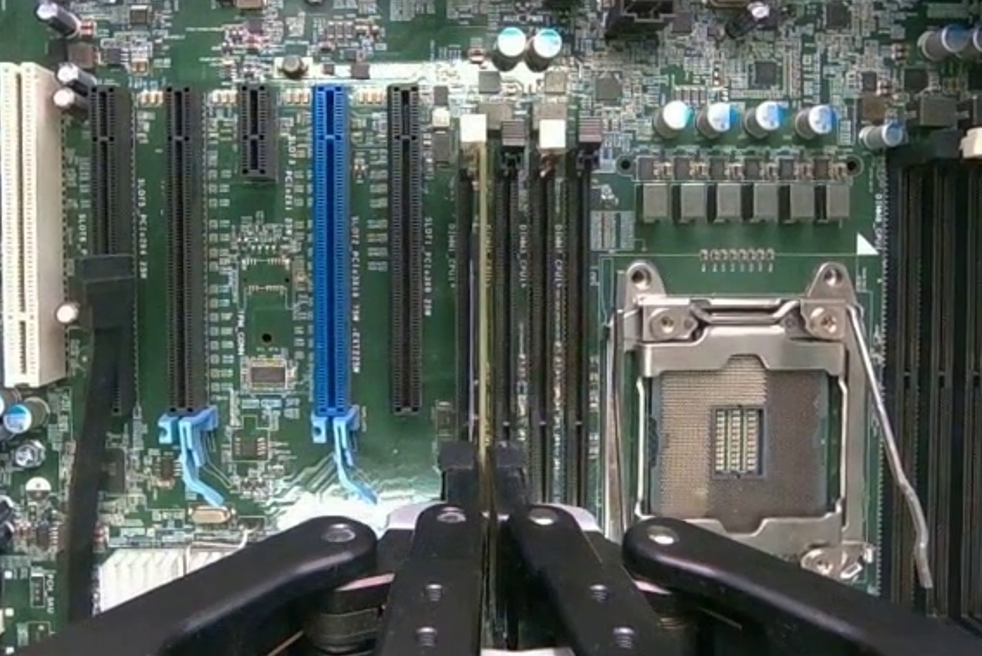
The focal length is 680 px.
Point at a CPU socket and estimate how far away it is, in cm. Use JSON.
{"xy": [739, 392], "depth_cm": 19.4}
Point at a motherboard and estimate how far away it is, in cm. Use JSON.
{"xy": [415, 205], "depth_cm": 18.9}
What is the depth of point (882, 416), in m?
0.184
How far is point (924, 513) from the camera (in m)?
0.195
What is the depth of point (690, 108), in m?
0.194
